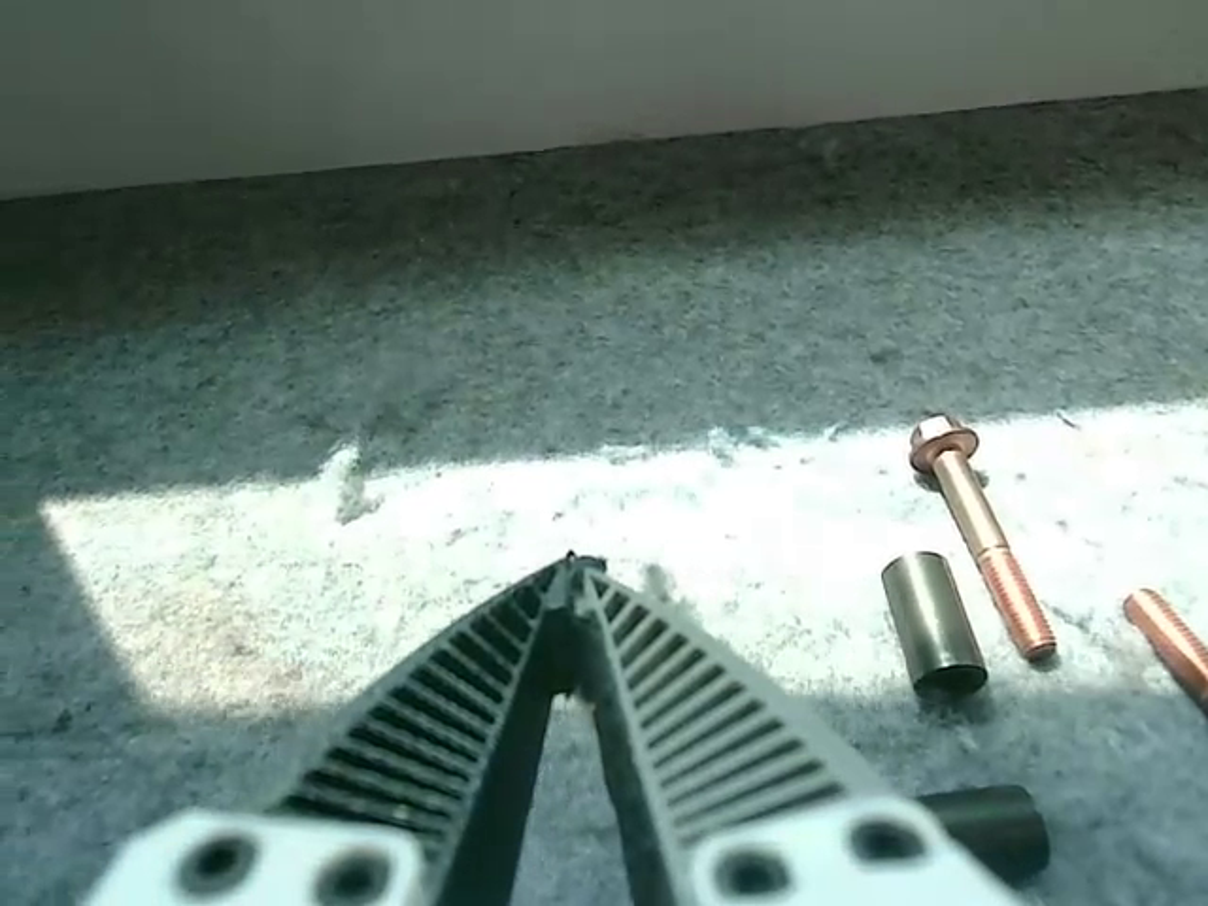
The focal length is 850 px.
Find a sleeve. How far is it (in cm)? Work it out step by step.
Position in the image: (935, 623)
Opposite edges: (913, 553), (953, 693)
Span in pixels = √((953 - 913)² + (693 - 553)²) = 146 px
Actual span ≈ 3.6 cm
Depth = focal length · actual span / span in pixels = 850 · 3.6 / 146 = 21.0 cm
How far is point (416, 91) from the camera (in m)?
0.399
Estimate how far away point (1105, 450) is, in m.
0.265
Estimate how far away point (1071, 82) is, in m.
0.412
